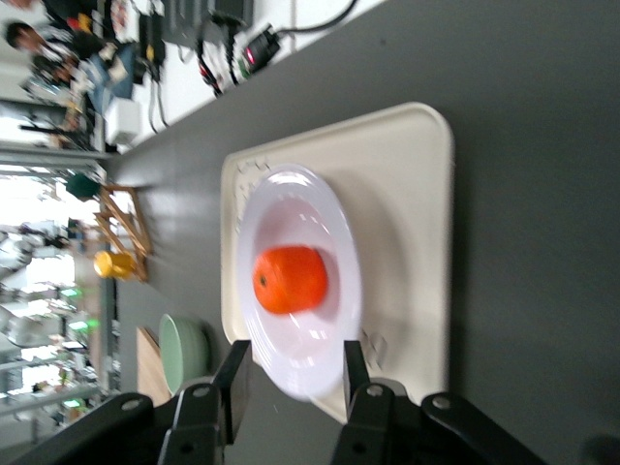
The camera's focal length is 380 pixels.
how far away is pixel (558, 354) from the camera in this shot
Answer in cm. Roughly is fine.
Depth: 20 centimetres.

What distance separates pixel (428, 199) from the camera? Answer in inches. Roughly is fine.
About 11 inches.

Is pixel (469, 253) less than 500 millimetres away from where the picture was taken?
yep

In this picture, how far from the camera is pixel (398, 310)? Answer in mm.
292 millimetres from the camera.

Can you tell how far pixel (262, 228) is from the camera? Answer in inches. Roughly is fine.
17 inches or so.

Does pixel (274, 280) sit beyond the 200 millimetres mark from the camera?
yep

